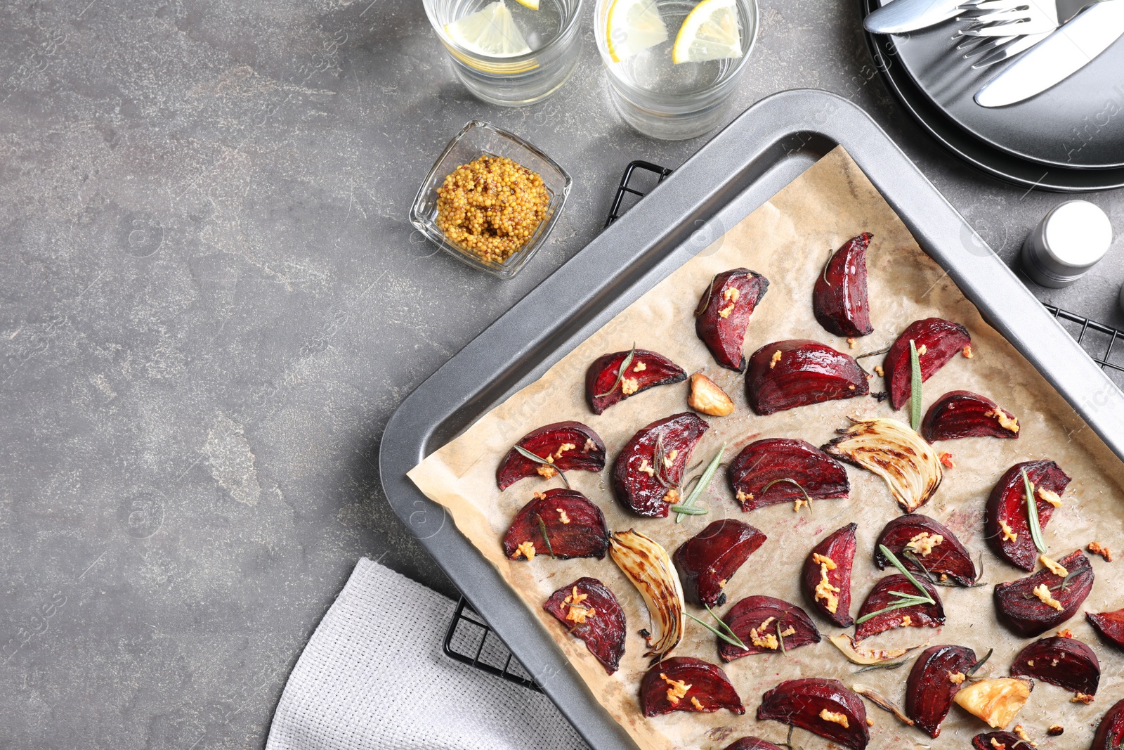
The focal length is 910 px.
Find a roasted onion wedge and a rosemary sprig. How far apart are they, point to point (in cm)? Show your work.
Roasted onion wedge: pixel (652, 585), depth ≈ 48.8 cm
Rosemary sprig: pixel (1033, 513), depth ≈ 47.9 cm
Difference across the image ≈ 20.3 cm
Depth difference = 48.8 − 47.9 = 0.9 cm
Straight-line distance = √(difference across the image² + depth difference²) = √(20.3² + 0.9²) = 20.3 cm
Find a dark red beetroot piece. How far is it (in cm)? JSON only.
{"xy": [801, 376], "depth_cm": 48.9}
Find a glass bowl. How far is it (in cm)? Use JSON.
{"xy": [492, 147], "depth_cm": 55.5}
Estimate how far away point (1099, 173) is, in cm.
52.6
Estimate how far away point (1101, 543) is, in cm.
48.9
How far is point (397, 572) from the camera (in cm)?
56.2
